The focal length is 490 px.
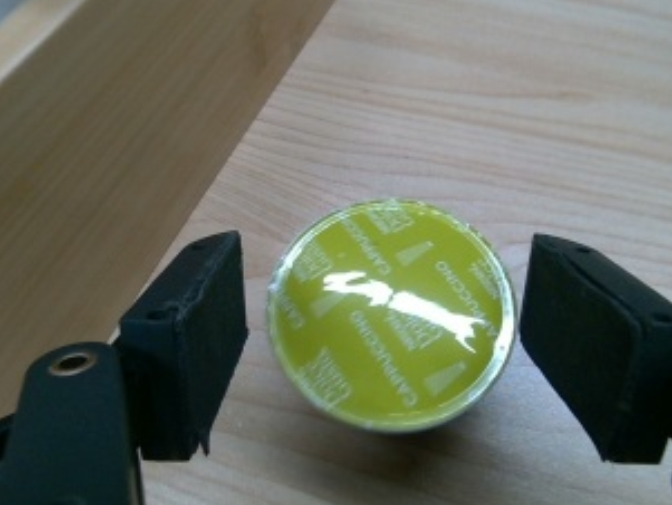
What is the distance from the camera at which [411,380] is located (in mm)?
96

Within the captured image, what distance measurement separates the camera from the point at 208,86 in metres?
0.149

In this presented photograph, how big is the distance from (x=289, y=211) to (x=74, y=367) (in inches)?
3.93

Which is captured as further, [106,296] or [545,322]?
[106,296]

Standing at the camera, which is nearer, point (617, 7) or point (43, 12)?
point (43, 12)

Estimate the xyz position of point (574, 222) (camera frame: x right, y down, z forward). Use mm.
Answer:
(75, -9, 151)

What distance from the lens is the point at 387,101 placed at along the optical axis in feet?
0.594

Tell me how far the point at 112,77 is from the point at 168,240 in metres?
0.055

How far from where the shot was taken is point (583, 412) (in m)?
0.081

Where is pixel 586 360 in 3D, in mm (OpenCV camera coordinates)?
(42, 18, 81)

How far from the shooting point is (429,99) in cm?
18.0

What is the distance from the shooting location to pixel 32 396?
61 millimetres

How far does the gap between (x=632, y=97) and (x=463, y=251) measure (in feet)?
0.385

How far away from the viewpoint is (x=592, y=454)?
0.119m

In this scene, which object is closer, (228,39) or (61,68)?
(61,68)

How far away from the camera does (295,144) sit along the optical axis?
0.174 meters

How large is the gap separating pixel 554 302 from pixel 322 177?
3.75 inches

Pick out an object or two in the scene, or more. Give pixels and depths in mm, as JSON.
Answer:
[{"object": "yellow-topped capsule", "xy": [391, 313], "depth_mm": 103}]
